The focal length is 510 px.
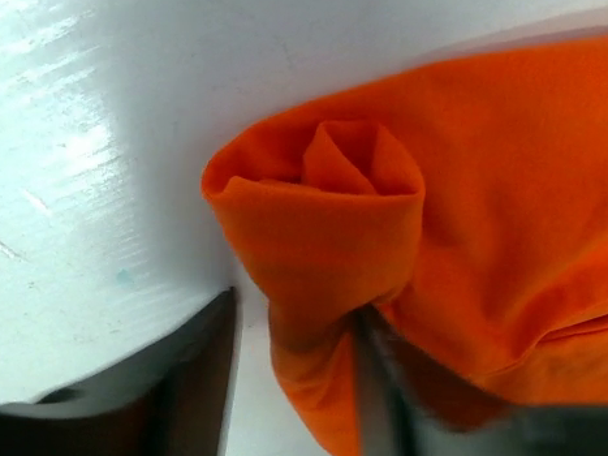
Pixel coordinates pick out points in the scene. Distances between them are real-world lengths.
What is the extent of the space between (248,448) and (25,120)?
15.4 centimetres

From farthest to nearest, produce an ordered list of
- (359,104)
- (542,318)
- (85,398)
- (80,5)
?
(542,318) → (359,104) → (80,5) → (85,398)

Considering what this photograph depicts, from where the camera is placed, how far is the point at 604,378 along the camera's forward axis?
0.215m

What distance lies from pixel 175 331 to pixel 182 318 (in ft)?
0.153

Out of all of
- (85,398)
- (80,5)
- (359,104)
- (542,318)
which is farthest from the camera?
(542,318)

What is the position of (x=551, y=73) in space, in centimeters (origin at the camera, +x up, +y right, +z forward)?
(3.7, 6.0, 12.3)

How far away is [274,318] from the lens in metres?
0.140

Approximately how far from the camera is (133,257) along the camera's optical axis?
13.7 centimetres

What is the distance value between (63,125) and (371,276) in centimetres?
8.1

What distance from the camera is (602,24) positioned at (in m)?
0.118

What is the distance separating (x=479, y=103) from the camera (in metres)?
0.125

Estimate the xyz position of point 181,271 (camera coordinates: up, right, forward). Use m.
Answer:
(-0.012, -0.034, 0.143)

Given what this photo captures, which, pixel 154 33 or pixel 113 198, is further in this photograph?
pixel 113 198

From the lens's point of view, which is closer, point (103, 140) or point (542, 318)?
point (103, 140)

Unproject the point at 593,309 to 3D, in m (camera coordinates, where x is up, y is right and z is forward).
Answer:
(-0.028, 0.100, 0.172)

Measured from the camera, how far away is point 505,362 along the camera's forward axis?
6.81 inches

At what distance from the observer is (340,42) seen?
0.363 ft

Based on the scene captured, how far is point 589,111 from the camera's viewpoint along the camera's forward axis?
0.131 meters

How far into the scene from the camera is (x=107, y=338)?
0.154m

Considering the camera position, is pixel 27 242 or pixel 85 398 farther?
pixel 27 242

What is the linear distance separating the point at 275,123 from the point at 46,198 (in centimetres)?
5.7

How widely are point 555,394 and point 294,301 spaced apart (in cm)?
14.7

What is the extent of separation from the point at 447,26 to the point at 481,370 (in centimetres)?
11.6
